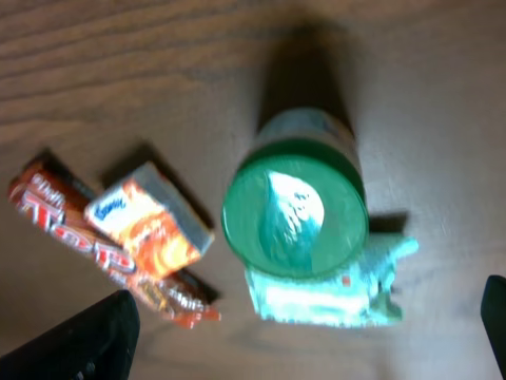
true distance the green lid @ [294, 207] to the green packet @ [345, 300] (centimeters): 11.4
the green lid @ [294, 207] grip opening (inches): 2.5
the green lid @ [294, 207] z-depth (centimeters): 14.7
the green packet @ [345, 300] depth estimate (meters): 0.233
